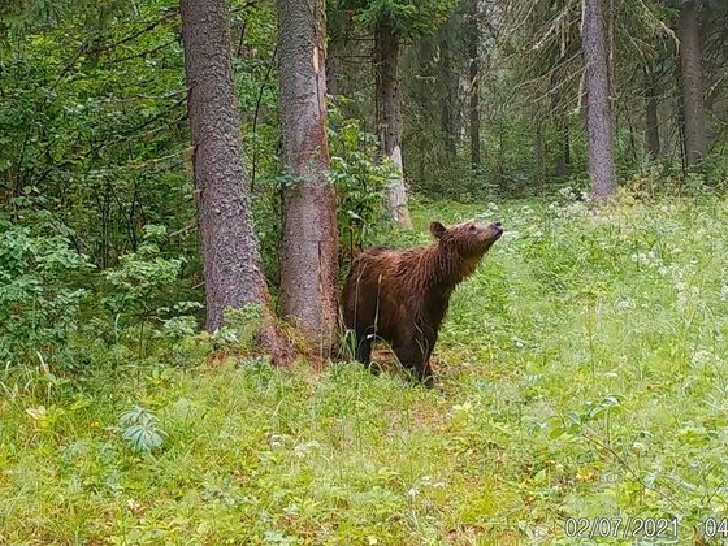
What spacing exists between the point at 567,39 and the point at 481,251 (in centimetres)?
1155

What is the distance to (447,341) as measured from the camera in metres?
7.66

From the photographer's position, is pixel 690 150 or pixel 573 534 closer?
pixel 573 534

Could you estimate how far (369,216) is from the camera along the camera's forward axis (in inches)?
325

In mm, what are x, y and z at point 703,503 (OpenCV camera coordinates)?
(1470, 1001, 3345)

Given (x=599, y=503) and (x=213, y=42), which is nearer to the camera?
(x=599, y=503)

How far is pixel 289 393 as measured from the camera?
5645 mm

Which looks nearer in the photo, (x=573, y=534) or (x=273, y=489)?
(x=573, y=534)

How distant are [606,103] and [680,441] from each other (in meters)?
11.5

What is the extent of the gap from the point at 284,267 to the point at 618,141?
21584 mm

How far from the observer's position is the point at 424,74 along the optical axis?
71.5 ft

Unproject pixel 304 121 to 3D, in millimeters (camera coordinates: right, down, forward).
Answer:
(-550, -1404, 6945)

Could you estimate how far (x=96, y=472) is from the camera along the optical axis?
14.1 feet

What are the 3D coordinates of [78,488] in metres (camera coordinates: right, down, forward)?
(-1.59, 1.20, 4.11)

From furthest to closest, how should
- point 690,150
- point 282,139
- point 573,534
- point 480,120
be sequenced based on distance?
point 480,120
point 690,150
point 282,139
point 573,534

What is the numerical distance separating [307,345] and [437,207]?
49.3ft

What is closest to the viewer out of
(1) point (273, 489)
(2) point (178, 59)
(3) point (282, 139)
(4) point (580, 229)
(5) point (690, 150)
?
(1) point (273, 489)

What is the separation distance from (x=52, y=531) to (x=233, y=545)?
38.8 inches

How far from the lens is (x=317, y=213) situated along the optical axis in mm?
6920

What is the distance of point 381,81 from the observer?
14.1m

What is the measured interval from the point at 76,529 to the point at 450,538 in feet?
6.28

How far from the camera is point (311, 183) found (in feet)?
22.7

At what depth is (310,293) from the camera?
22.4ft
